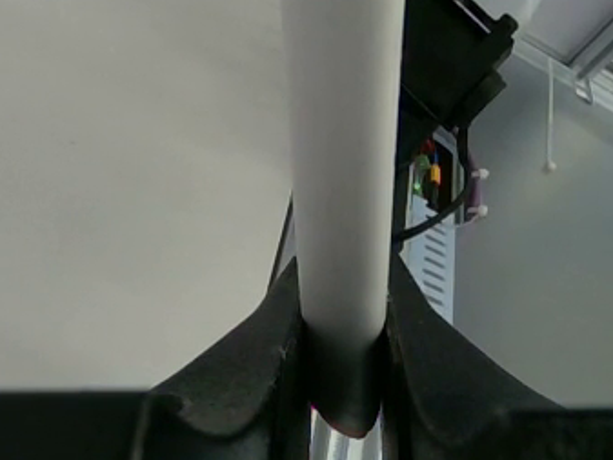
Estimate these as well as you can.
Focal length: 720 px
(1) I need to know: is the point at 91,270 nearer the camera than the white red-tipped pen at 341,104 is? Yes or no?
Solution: No.
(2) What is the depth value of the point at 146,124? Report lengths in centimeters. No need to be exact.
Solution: 46
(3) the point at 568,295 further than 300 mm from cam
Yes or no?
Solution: Yes.
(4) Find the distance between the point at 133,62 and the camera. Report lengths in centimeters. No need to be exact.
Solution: 49
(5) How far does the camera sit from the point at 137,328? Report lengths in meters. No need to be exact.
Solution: 0.38
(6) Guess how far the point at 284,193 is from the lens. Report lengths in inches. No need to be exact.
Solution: 19
